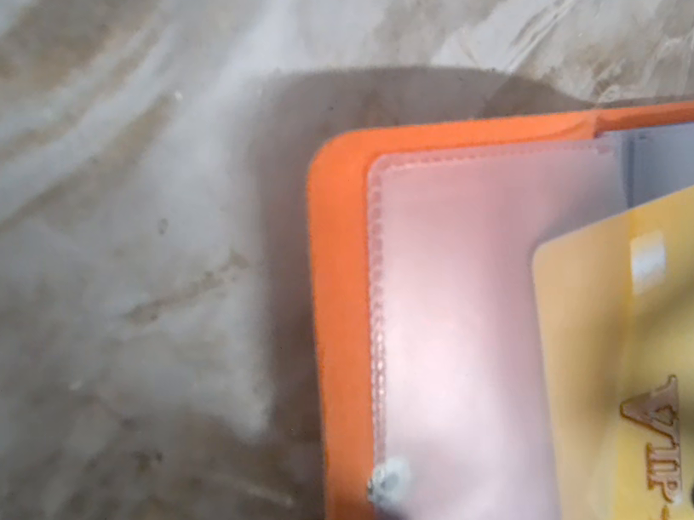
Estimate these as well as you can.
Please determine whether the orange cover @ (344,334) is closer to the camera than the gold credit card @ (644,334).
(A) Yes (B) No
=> (A)
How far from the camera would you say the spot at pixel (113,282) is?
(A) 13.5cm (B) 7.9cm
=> (B)
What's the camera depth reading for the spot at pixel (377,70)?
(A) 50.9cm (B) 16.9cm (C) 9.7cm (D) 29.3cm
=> (C)
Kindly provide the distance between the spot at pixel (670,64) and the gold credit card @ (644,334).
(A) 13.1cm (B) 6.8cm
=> (B)
